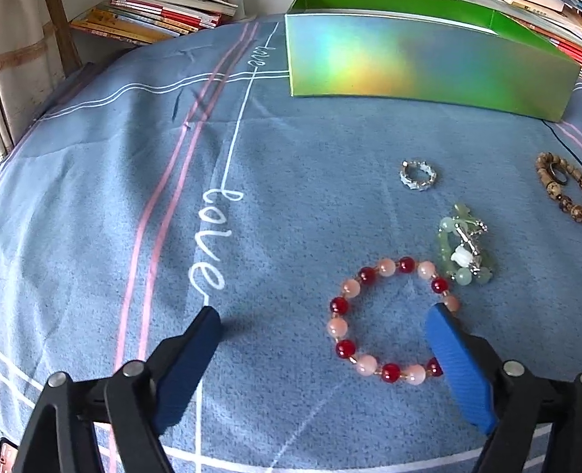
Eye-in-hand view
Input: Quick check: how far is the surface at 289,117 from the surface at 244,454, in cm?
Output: 21.2 centimeters
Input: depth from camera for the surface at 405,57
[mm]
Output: 184 millimeters
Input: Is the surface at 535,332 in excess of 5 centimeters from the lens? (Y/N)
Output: Y
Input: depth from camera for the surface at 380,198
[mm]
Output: 157 millimeters
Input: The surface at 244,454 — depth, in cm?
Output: 9.1 centimeters
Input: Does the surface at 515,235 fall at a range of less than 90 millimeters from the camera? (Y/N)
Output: N
